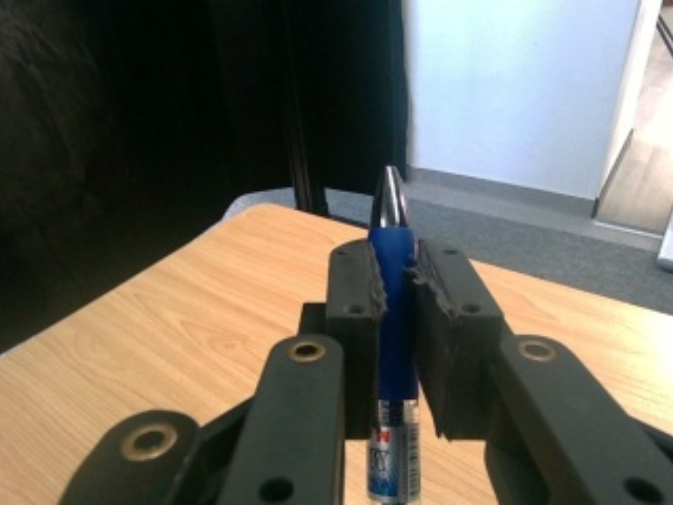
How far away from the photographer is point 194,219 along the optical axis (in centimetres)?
140.9

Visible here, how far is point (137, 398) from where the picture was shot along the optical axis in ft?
1.13

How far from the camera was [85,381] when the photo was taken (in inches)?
14.39

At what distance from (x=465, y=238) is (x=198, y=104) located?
976mm

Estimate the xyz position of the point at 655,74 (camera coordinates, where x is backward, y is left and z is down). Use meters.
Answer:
(-2.962, -2.142, -1.196)

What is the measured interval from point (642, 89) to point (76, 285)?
319.2 centimetres

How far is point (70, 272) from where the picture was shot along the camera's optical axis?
1.15 meters

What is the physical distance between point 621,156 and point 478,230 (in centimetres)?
90.6

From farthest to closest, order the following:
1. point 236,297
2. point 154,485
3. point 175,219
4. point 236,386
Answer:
point 175,219
point 236,297
point 236,386
point 154,485

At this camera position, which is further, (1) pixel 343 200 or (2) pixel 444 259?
(1) pixel 343 200

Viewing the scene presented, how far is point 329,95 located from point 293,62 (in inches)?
6.11

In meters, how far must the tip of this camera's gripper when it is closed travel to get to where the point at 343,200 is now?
1.69

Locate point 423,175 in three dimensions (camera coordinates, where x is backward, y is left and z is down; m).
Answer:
(-1.958, -0.378, -0.331)

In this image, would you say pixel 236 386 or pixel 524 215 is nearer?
pixel 236 386

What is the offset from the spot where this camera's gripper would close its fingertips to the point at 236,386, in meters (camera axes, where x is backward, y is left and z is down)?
(-0.230, 0.087, 0.093)

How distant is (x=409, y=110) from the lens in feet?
6.02

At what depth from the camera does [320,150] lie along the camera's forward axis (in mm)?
1549

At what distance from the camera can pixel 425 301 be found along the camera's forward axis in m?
0.09

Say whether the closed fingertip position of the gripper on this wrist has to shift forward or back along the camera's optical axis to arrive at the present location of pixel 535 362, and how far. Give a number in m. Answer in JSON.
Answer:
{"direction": "back", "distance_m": 0.046}

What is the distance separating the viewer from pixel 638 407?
0.937 ft

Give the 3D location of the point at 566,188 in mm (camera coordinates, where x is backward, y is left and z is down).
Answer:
(-1643, -848, -236)

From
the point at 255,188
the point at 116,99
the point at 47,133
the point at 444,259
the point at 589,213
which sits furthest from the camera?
the point at 589,213

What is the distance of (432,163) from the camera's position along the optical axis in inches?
75.20

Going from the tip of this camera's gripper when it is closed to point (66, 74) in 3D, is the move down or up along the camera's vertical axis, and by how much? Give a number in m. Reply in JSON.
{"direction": "up", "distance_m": 0.399}

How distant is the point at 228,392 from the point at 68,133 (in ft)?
3.18
